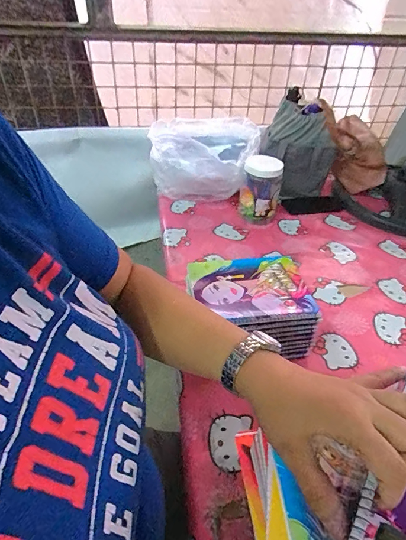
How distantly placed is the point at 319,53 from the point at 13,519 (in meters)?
1.232

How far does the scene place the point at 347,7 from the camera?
1419mm

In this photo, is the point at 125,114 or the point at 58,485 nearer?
the point at 58,485

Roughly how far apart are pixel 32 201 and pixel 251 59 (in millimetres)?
948

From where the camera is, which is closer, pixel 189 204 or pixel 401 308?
pixel 401 308

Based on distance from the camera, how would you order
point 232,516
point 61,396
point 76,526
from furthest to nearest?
point 232,516, point 61,396, point 76,526

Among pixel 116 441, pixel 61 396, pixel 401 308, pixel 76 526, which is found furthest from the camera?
pixel 401 308

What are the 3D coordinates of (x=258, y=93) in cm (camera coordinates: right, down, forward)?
(16.5, -52.8, 105.0)

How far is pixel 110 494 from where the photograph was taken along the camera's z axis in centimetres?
23.1

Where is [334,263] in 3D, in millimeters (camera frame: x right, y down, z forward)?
(311, -15, 832)

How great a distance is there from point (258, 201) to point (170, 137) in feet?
0.913

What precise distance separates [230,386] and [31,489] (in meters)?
0.166

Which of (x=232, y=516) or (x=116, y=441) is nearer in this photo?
(x=116, y=441)

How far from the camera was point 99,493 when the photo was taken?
22.4 centimetres

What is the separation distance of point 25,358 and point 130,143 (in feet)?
3.090

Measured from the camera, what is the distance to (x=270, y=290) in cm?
59.8

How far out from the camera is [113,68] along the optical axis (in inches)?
37.01

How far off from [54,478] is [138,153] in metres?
0.982

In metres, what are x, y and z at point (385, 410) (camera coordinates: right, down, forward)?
(0.133, 0.102, 0.255)

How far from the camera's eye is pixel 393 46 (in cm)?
104.0

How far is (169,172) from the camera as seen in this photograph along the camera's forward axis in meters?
0.929

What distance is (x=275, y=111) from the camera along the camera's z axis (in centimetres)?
105.9

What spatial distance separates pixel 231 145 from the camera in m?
1.005
